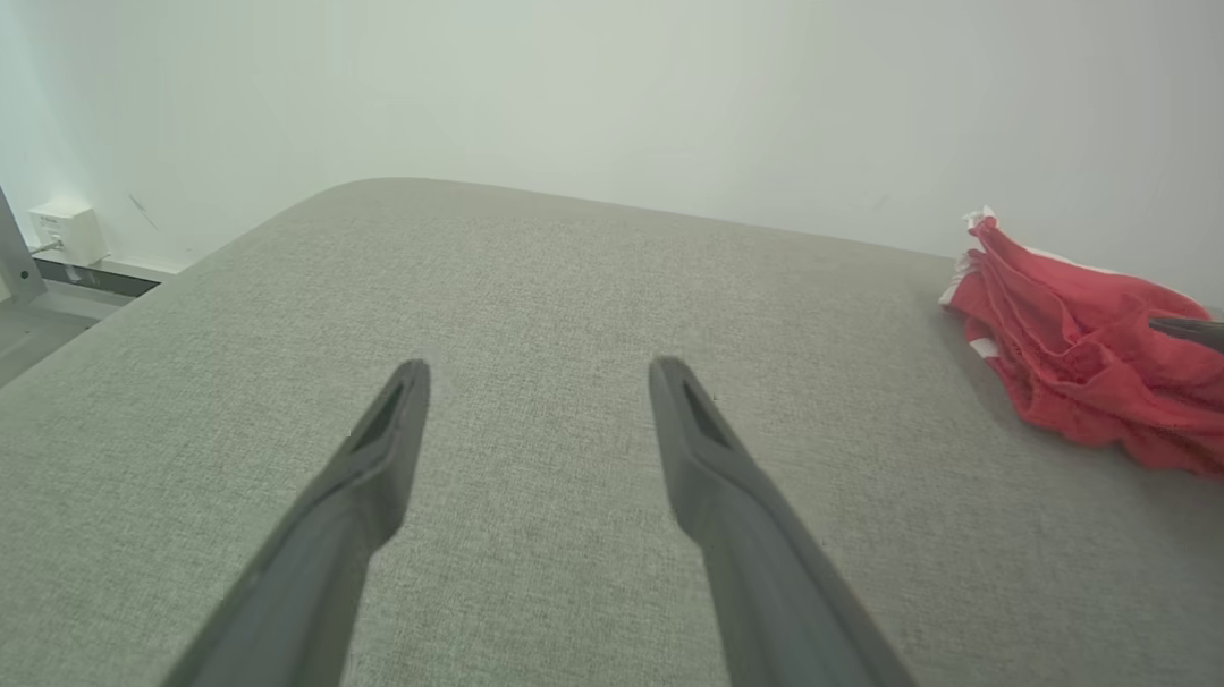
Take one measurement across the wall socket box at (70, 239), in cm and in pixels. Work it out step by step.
True span ≈ 10.7 cm
Edge pixels: (57, 200), (78, 264)
Apparent span = √((78 - 57)² + (264 - 200)²) = 67 px
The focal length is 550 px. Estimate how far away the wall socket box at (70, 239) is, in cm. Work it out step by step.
Depth = focal length × true span / apparent span = 550 × 10.7 / 67 = 87.8 cm
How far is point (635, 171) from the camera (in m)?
0.665
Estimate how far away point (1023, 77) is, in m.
0.529
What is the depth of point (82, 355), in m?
0.303
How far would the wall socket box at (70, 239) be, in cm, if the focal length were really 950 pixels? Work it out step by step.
Depth = focal length × true span / apparent span = 950 × 10.7 / 67 = 151.7 cm
